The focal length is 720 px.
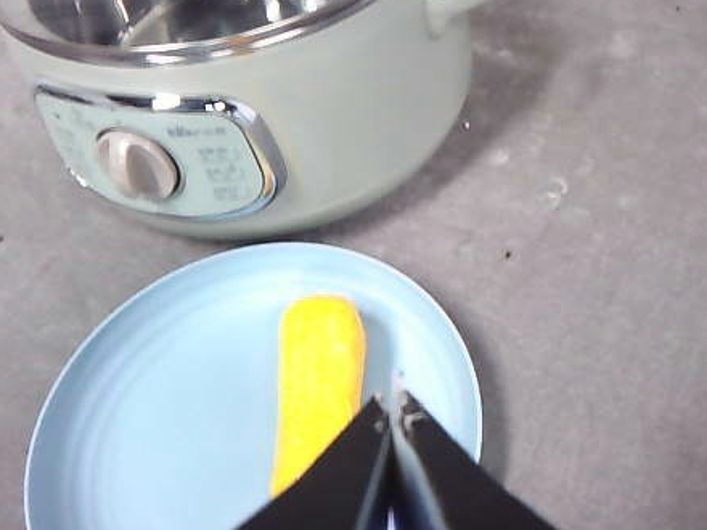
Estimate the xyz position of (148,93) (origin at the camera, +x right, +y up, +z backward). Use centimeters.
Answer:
(-8.7, 7.3, -31.6)

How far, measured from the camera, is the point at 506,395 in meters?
0.334

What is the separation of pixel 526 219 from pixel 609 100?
10.6cm

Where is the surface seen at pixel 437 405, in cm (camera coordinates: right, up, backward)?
(3.8, -6.4, -32.7)

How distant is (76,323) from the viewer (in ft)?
1.314

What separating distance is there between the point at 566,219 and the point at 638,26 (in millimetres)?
172

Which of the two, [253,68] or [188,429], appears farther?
[188,429]

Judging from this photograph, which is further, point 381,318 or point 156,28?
point 156,28

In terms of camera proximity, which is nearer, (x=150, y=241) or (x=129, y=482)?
(x=129, y=482)

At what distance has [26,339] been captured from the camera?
39.9 centimetres

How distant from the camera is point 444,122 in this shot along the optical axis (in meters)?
0.393

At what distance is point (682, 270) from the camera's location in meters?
0.357

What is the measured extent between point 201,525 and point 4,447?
115mm

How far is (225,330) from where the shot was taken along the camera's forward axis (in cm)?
37.6

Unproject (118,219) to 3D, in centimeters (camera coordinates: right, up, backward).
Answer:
(-14.1, 2.7, -44.4)

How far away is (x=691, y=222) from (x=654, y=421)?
118 mm

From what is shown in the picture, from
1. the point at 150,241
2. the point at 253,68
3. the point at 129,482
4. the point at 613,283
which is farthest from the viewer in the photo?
the point at 150,241

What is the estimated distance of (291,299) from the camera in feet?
1.238

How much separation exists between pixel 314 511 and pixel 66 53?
11.36 inches

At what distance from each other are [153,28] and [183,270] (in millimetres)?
178

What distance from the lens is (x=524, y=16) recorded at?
49.8 centimetres

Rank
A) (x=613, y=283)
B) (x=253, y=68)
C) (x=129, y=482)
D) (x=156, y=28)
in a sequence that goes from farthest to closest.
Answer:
(x=156, y=28), (x=613, y=283), (x=129, y=482), (x=253, y=68)

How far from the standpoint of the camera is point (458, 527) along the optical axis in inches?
3.27
